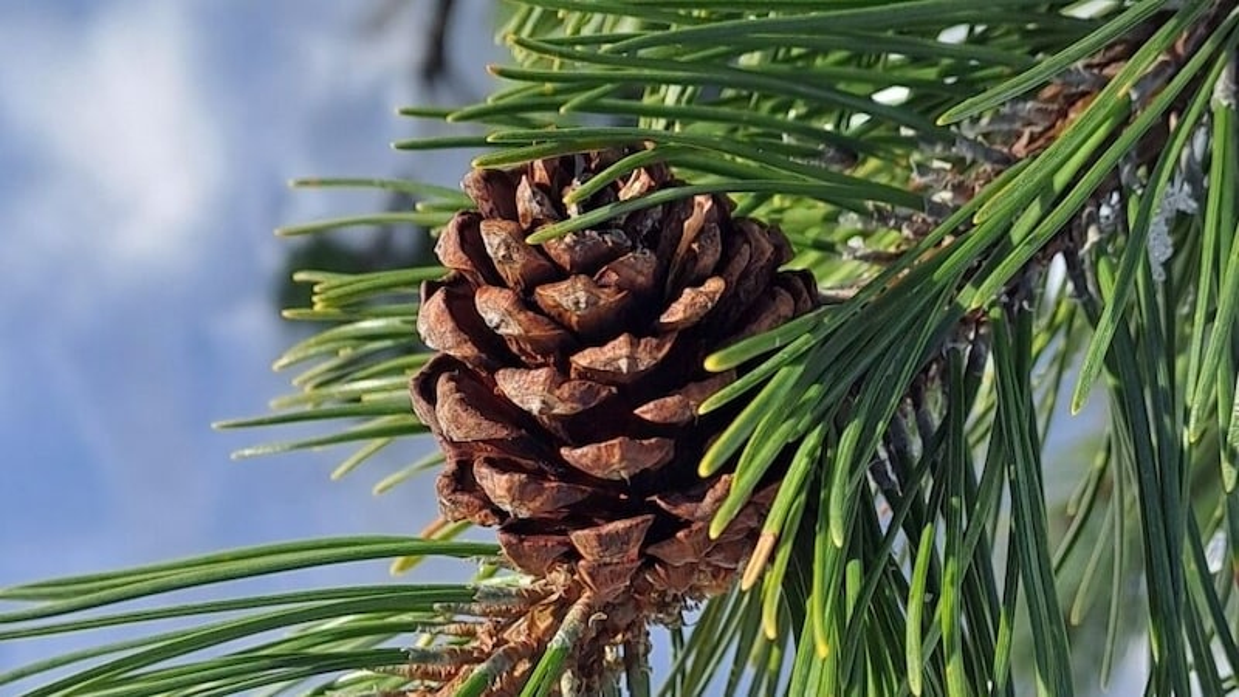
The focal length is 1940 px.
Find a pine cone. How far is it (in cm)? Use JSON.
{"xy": [597, 380], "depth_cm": 24.4}
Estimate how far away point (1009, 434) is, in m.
0.255
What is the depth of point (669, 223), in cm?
25.3
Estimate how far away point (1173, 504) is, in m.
0.255
